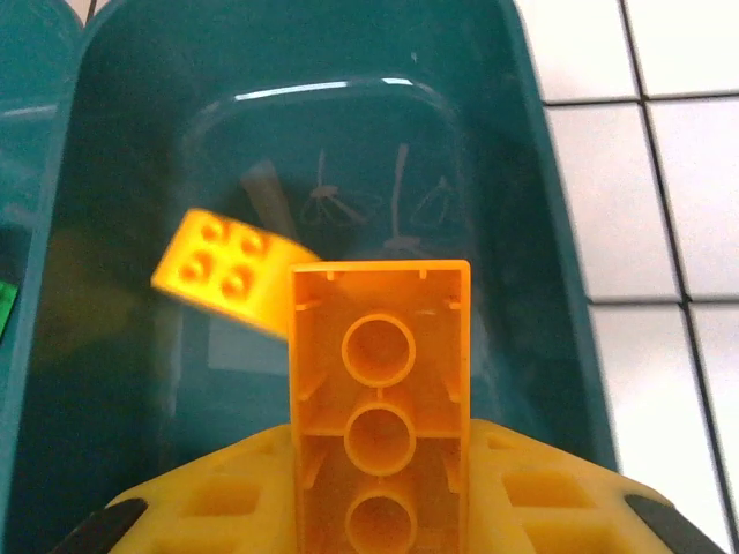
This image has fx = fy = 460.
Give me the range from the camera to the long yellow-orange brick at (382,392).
It's 7.6 centimeters away.

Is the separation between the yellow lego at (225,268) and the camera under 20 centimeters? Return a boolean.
true

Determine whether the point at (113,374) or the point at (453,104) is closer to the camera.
The point at (113,374) is closer to the camera.

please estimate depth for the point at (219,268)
Close to 16.1 centimeters.

